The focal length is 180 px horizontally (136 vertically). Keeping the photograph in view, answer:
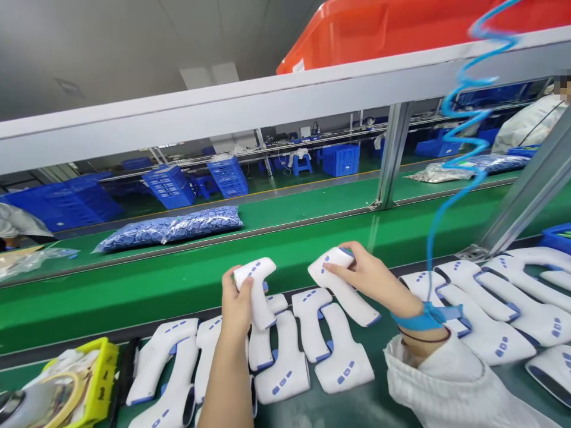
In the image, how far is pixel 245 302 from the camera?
0.29 m

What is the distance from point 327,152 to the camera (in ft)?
12.56

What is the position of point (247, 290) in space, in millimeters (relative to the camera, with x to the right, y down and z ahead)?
(-65, 174, 308)

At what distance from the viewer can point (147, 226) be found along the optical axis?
77.1 cm

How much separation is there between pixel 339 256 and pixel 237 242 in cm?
39.4

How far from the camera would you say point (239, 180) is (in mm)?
3414

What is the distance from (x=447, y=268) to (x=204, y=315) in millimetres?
560

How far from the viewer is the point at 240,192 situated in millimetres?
3504

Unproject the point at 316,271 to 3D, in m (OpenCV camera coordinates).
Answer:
(0.053, 0.134, 0.324)

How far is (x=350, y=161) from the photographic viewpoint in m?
3.52

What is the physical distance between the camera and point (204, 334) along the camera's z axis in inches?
13.83

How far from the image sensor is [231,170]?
10.060ft

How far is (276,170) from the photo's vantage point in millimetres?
4751

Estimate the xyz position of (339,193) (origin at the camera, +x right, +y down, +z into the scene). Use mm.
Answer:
(297, -154, 1057)
